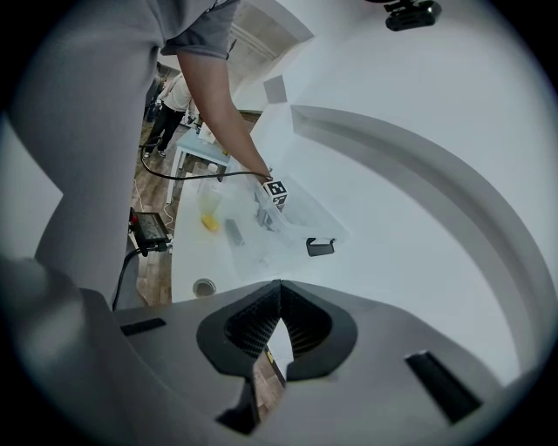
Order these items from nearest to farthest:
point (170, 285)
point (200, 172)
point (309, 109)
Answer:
1. point (200, 172)
2. point (309, 109)
3. point (170, 285)

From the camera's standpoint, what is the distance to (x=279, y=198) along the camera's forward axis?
404mm

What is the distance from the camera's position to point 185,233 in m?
0.391

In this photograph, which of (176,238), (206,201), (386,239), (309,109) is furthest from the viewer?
(309,109)

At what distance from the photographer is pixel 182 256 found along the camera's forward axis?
33.2 centimetres

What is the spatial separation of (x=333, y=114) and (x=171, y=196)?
166.0 centimetres

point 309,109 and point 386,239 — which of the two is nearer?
point 386,239

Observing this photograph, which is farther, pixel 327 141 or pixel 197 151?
pixel 197 151

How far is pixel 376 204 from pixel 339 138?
404mm

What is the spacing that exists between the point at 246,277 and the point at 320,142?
2.588ft

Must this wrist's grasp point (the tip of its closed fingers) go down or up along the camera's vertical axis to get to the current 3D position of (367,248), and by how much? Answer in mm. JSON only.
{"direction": "down", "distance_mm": 56}

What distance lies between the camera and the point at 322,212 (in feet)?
2.029

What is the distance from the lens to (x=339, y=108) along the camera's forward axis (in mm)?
445

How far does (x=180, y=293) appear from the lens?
0.859 feet

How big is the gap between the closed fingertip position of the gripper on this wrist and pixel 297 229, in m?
0.183

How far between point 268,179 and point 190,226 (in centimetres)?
32.5

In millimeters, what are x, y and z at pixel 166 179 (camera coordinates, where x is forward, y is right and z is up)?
(1476, -1601, 578)

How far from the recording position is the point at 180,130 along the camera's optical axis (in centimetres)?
293.7

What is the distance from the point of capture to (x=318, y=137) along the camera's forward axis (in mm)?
704

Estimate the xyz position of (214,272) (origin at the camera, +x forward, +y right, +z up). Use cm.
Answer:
(36.3, -19.7, -15.6)

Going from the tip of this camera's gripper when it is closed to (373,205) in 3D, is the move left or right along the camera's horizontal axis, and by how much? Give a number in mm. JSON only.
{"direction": "right", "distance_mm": 377}

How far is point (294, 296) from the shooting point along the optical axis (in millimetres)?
91

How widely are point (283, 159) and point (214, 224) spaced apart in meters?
0.690

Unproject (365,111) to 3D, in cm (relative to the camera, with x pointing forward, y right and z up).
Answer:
(35.9, 32.3, 41.5)

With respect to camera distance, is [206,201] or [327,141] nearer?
[206,201]

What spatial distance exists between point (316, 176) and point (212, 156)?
1074 millimetres

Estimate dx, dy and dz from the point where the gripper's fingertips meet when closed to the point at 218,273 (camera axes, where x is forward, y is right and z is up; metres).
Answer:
(0.259, -0.180, -0.109)
